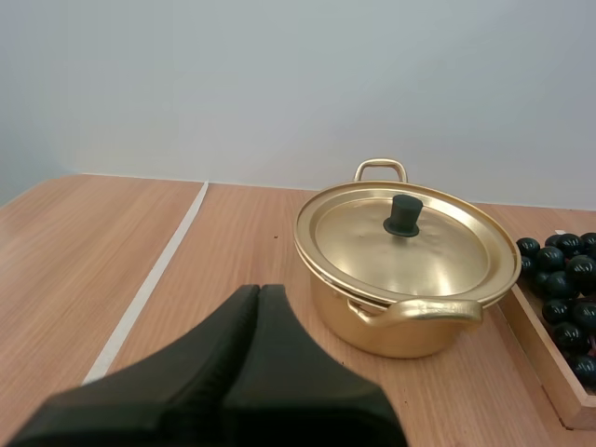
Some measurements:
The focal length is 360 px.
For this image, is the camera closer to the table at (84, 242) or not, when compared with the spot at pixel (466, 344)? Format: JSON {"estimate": false}
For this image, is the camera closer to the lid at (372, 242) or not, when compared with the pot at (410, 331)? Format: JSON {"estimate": false}
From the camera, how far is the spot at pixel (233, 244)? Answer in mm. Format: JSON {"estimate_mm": 389}
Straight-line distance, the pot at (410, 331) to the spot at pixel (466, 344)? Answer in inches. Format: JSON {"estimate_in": 3.4}
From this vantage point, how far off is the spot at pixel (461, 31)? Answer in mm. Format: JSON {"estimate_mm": 391}
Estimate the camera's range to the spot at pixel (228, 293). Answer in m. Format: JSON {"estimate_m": 0.324}
